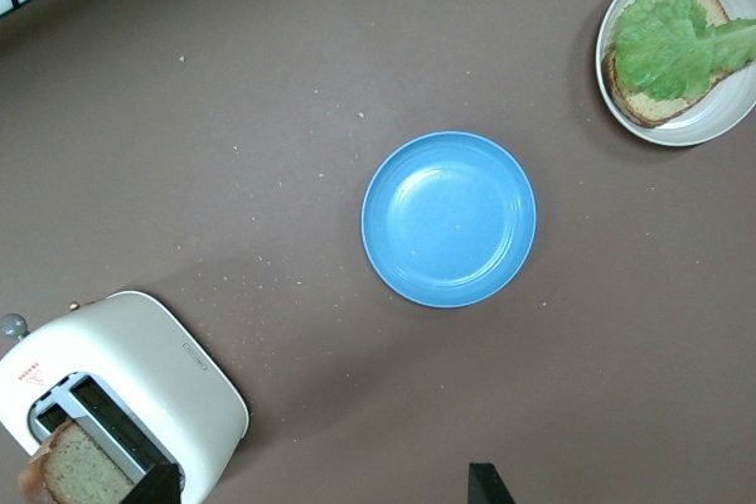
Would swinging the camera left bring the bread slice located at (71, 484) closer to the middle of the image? yes
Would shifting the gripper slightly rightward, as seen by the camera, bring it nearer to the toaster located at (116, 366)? no
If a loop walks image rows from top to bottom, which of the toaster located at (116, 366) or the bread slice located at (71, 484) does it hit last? the bread slice
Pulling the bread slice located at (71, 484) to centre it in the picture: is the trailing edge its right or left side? left
